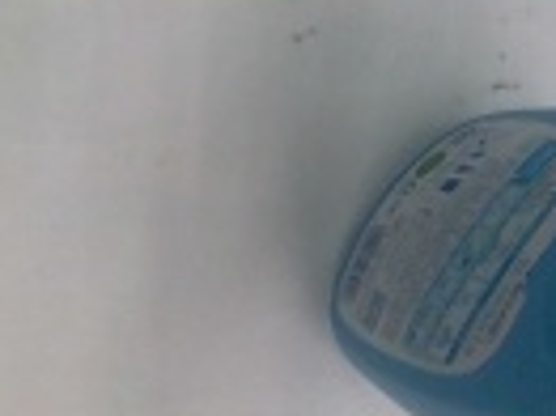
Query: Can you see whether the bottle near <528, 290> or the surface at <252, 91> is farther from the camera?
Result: surface at <252, 91>
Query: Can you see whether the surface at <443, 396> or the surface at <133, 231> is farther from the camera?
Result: surface at <133, 231>
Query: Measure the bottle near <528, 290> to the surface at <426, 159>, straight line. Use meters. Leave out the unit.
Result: 0.093
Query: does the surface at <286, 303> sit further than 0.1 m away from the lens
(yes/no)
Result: yes
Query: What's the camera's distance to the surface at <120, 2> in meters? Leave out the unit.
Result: 0.285
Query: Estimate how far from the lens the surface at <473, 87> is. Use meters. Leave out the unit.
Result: 0.309
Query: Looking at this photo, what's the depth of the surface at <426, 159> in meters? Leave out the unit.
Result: 0.283
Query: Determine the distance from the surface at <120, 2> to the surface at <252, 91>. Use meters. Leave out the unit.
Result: 0.049
